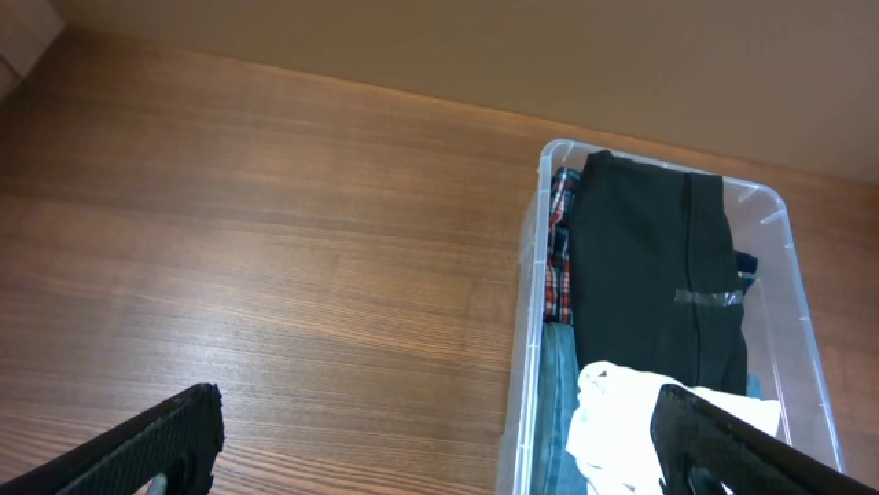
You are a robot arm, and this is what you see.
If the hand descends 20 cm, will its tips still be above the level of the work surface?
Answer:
Yes.
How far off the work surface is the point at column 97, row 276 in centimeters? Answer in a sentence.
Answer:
Relative to the work surface, the height of the point at column 97, row 276 is 0.0 cm.
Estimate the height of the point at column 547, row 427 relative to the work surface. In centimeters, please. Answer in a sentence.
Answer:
Relative to the work surface, the height of the point at column 547, row 427 is 8.7 cm.
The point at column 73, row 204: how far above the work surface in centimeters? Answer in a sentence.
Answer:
The point at column 73, row 204 is 0.0 cm above the work surface.
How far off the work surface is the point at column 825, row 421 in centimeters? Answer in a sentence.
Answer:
The point at column 825, row 421 is 13.3 cm above the work surface.
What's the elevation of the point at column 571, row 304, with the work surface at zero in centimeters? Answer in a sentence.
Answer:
Relative to the work surface, the height of the point at column 571, row 304 is 9.6 cm.
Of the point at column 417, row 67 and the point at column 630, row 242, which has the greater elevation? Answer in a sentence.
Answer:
The one that's higher is the point at column 630, row 242.
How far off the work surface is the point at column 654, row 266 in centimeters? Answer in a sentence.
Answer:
The point at column 654, row 266 is 12.2 cm above the work surface.
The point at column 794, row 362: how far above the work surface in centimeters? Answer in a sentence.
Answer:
The point at column 794, row 362 is 11.8 cm above the work surface.
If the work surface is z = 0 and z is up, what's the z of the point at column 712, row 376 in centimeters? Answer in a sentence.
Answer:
Relative to the work surface, the height of the point at column 712, row 376 is 12.0 cm.
